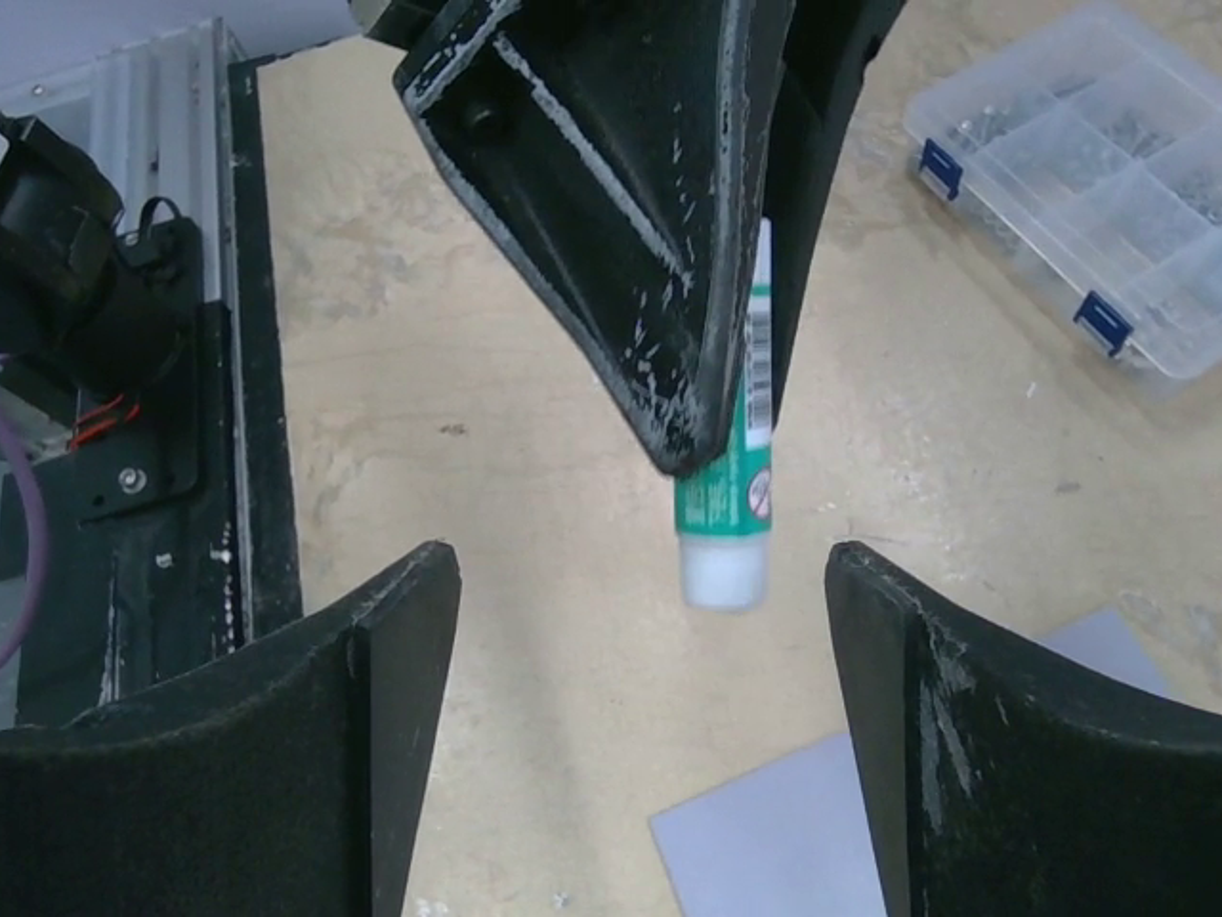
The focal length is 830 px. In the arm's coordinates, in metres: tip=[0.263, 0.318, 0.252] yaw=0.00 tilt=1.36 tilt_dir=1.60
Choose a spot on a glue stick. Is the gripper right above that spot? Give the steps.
Glue stick: pixel (722, 497)
Going straight down, the gripper lands at: (713, 820)
Error right in the picture ≈ 0.016 m
Error up in the picture ≈ 0.022 m
Picture right, in the arm's axes = (cos(yaw), sin(yaw)) = (cos(0.00), sin(0.00)) = (1.000, 0.000)
Picture up, in the arm's axes = (-sin(yaw), cos(yaw)) = (0.000, 1.000)
Move = error right × picture right + error up × picture up = 0.016 × (1.000, 0.000) + 0.022 × (0.000, 1.000) = (0.016, 0.022) m
New position = tip + move = (0.263, 0.318) + (0.016, 0.022) = (0.279, 0.340) m
Distance to move = √(0.016² + 0.022²) = 0.027 m
Lined up (within 0.02 m)? 0.027 ≥ 0.02, so no
